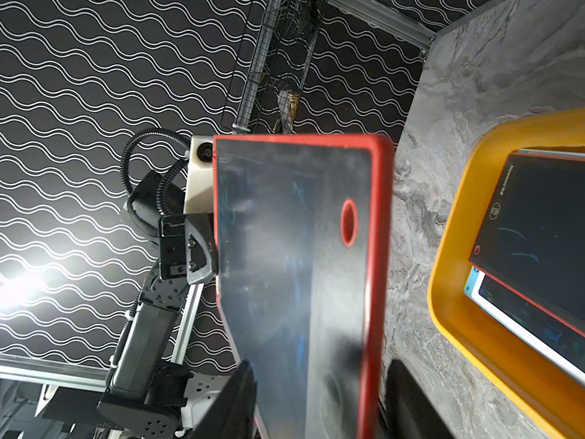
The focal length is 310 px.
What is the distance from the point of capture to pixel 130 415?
0.441 m

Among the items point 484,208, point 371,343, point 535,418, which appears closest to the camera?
point 371,343

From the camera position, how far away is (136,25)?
0.702 m

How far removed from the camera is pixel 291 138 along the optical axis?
0.112 meters

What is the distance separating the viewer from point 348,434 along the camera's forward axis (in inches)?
3.09

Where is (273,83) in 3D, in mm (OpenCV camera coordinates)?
(-42, -306, 731)

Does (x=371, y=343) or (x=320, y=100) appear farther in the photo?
(x=320, y=100)

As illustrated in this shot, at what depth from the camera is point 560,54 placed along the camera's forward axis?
35.9cm

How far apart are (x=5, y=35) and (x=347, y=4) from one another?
2.429 ft

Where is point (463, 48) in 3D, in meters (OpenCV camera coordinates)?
(0.353, -0.329, 0.583)

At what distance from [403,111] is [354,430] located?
0.846 m

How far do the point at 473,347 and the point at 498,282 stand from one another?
0.088m

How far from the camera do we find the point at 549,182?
31.5 cm

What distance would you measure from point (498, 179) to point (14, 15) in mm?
966

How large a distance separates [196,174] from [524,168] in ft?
1.289

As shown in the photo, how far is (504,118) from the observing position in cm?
43.0

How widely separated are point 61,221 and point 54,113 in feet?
0.744

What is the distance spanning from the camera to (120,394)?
0.443 m

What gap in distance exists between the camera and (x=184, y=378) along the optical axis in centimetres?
49.3

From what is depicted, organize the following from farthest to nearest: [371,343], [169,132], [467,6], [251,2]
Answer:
[251,2] > [467,6] > [169,132] > [371,343]

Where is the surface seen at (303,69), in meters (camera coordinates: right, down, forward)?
(0.029, -0.332, 0.712)

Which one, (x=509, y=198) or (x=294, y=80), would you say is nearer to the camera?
(x=509, y=198)

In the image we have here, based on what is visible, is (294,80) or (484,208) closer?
(484,208)
